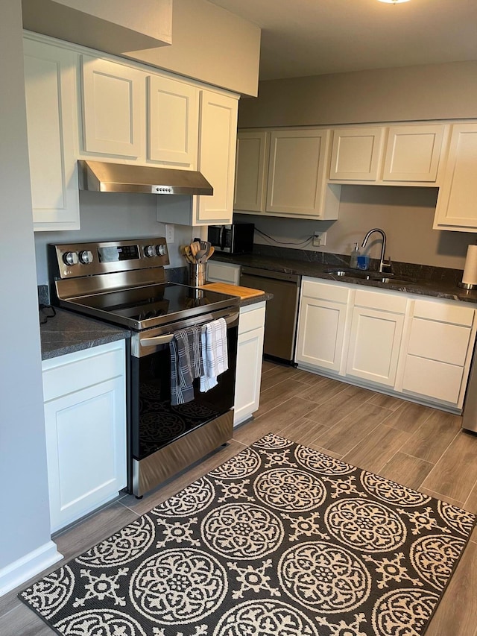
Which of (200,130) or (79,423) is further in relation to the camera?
(200,130)

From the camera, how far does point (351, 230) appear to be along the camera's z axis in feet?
14.5

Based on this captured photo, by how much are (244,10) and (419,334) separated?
246cm

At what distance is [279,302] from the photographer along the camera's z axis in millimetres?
4207

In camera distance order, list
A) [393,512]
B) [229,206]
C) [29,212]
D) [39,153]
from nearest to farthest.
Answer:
[29,212]
[39,153]
[393,512]
[229,206]

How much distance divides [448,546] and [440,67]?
3.19m

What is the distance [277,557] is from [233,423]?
104cm

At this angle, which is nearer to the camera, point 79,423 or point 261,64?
point 79,423

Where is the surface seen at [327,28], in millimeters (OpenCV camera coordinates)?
(551, -1790, 2926)

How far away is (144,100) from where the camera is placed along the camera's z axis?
2436 mm

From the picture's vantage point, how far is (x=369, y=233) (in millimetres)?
4195

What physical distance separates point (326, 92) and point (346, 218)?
3.59 ft

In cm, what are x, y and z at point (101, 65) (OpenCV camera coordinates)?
(-64, -118, 221)

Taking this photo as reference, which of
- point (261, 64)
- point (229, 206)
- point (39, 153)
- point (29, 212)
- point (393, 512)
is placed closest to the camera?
point (29, 212)

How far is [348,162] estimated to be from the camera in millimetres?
4004

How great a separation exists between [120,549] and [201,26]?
2.71 metres

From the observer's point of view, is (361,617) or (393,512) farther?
(393,512)

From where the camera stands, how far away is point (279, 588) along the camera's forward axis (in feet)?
6.24

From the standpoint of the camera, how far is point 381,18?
106 inches

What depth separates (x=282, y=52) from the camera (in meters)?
3.46

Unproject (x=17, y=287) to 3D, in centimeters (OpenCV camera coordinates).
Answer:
(-78, -11, 166)

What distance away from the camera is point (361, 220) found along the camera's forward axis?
4.34 m

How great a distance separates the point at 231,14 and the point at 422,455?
9.57 ft
